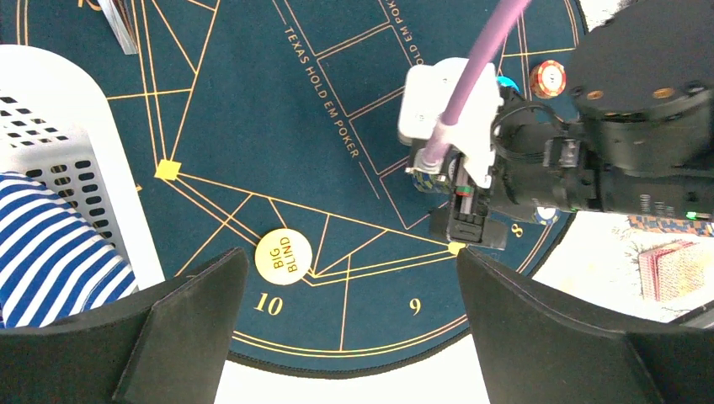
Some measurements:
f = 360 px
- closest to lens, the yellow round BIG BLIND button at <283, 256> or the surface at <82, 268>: The surface at <82, 268>.
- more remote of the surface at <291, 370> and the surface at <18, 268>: The surface at <291, 370>.
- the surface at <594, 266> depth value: 45.5 cm.
